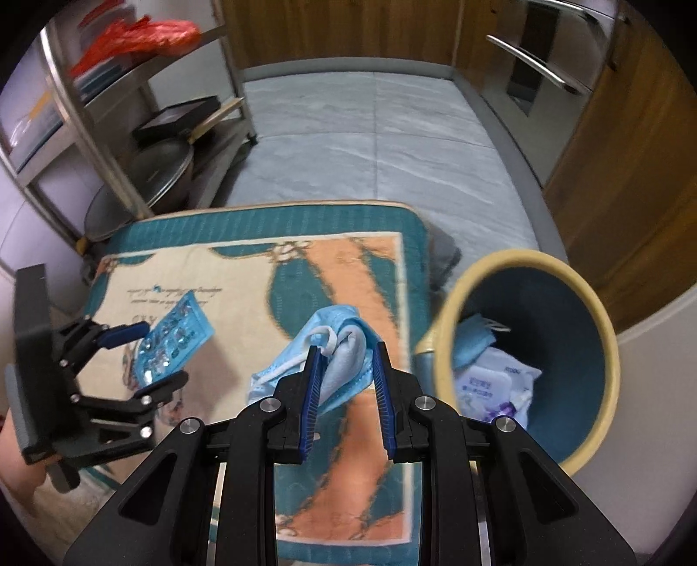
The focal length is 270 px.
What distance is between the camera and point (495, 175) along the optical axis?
27.53 inches

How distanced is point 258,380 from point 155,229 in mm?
352

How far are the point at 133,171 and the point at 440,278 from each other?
2.254 ft

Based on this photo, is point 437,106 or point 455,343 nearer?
point 455,343

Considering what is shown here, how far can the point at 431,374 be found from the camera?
0.695ft

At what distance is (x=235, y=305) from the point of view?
0.28 meters

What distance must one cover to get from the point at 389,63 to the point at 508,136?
0.87 m

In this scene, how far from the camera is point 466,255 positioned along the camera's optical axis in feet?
1.87

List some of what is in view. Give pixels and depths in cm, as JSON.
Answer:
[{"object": "bin", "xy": [580, 305], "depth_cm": 24.6}, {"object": "face mask", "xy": [344, 344], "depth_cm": 12.7}]

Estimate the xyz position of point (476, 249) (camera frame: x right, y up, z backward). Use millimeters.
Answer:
(300, 91, -577)

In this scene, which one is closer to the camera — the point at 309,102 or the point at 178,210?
the point at 178,210

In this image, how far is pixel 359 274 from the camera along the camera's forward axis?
0.934ft

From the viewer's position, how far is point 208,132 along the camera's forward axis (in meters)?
0.67

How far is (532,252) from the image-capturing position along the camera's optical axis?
25.8 cm

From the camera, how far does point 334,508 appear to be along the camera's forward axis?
18.0 centimetres

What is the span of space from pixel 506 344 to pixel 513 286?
12.9 cm

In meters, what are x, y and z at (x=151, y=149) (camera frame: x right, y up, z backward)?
(-0.503, 0.353, -0.476)

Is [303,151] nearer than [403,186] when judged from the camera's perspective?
No
